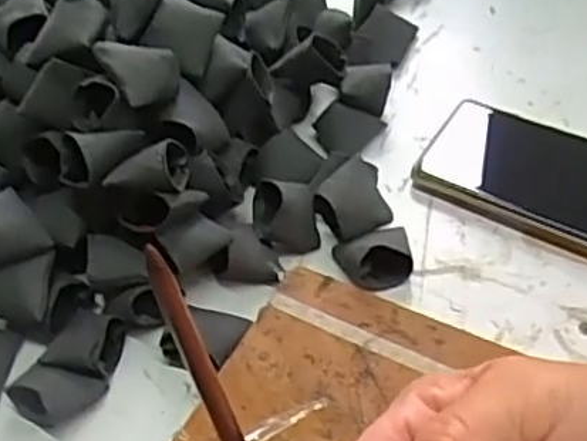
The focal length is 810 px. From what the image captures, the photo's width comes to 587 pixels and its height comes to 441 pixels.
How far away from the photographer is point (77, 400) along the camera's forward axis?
407 mm

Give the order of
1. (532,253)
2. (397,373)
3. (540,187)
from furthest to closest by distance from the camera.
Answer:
1. (540,187)
2. (532,253)
3. (397,373)

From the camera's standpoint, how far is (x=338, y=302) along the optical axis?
16.88 inches

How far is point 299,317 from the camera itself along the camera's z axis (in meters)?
0.424

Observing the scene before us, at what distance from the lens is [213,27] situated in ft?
1.566

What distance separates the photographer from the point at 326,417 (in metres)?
0.385

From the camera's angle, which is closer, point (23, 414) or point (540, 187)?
point (23, 414)

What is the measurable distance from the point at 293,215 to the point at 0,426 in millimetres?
190

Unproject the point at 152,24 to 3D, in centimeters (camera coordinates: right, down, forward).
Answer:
(-7.7, -10.7, 45.7)

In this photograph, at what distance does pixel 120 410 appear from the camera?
16.24 inches

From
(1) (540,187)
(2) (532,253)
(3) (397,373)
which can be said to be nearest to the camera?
(3) (397,373)

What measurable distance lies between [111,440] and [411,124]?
27.4 centimetres

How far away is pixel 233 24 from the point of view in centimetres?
55.3

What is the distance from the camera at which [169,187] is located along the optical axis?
16.61 inches

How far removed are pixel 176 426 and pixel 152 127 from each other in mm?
160

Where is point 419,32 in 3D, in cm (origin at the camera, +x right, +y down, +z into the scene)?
(8.9, -13.2, 58.3)

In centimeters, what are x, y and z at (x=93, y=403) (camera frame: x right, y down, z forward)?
(-10.3, 9.4, 41.2)

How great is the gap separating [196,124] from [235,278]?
0.287 ft

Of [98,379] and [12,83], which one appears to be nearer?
[98,379]

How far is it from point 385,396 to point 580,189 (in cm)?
19.3

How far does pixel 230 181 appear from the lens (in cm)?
46.9

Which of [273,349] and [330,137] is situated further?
[330,137]

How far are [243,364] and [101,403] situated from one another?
76 mm
